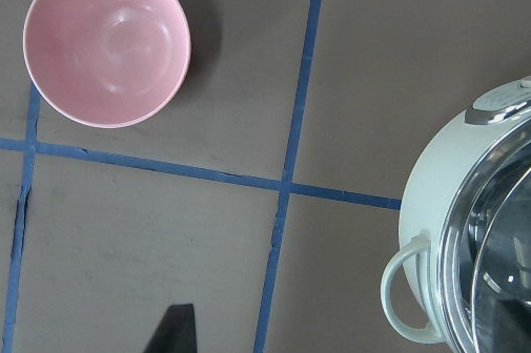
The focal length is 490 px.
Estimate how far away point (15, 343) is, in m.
0.47
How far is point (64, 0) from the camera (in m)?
0.40
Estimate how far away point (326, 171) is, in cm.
45.6
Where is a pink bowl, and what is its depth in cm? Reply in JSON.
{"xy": [106, 32], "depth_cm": 43.3}
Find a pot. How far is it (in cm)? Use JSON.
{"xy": [515, 255], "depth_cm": 41.0}
